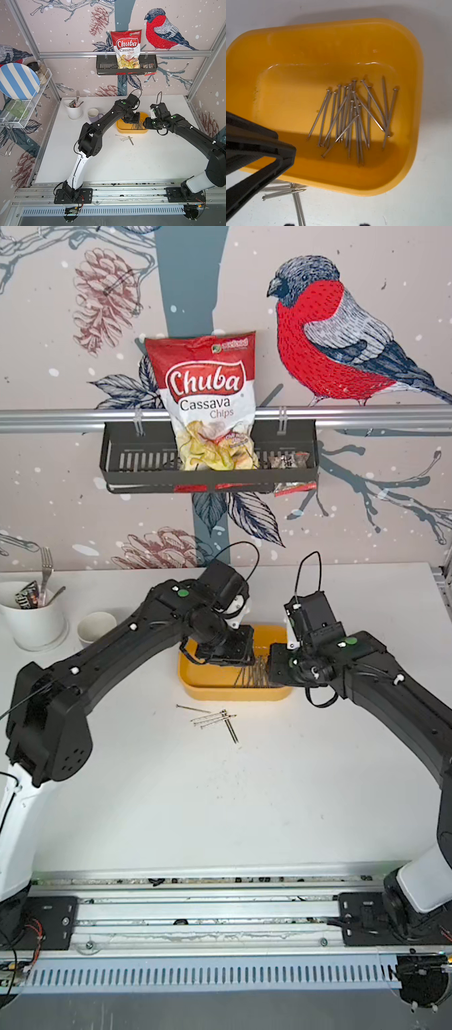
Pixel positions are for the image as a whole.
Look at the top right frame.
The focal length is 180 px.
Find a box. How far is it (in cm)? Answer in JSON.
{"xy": [416, 111], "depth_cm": 16.1}
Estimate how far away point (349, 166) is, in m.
0.23
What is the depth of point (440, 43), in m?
0.22
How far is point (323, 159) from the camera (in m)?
0.25
